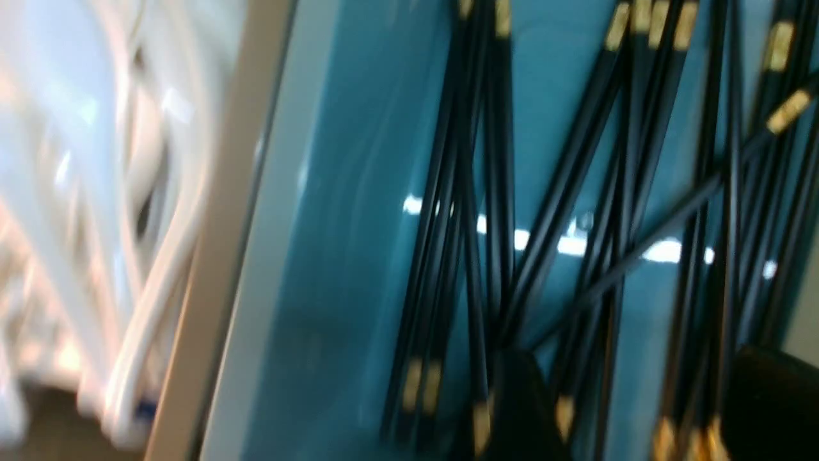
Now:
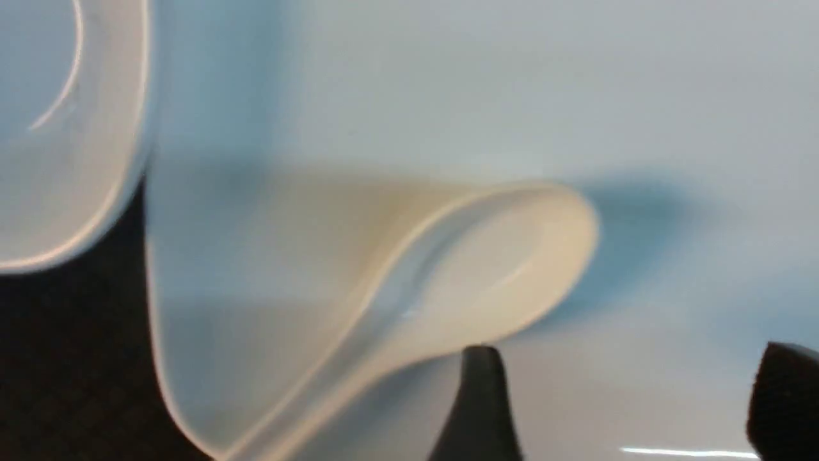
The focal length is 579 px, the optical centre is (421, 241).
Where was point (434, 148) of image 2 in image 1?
out of view
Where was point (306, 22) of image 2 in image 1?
out of view
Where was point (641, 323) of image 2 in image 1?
out of view
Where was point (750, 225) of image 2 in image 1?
out of view
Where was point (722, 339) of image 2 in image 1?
out of view
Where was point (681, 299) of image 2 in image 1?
out of view
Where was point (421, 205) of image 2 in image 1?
out of view
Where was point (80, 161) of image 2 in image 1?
out of view
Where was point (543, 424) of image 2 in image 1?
out of view
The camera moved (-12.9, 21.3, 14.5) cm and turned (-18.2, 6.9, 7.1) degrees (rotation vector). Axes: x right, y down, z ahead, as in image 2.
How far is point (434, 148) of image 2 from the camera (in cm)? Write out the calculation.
Match in image 1: out of view, so can't triangulate
Depth by eye ≈ 16.8 cm
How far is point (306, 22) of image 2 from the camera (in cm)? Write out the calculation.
Match in image 1: out of view, so can't triangulate
Depth by eye ≈ 15.7 cm
